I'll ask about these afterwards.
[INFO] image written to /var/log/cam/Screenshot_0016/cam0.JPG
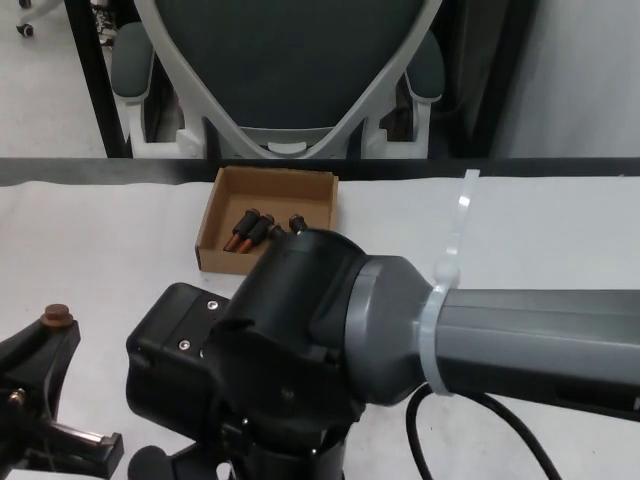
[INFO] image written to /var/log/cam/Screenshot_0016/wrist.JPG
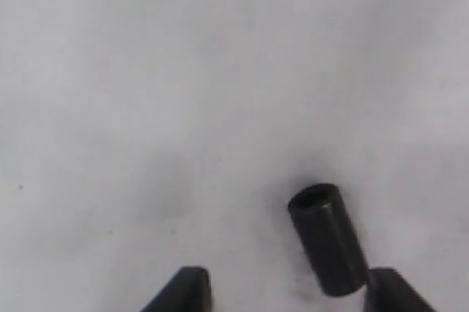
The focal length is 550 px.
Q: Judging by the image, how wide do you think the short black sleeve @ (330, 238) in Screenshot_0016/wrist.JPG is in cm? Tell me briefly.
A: roughly 1.7 centimetres
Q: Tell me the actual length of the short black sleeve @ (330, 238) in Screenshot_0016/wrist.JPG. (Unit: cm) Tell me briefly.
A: around 3.6 centimetres
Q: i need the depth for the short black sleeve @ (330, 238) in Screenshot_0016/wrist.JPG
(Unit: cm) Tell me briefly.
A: Maybe 16.4 centimetres.
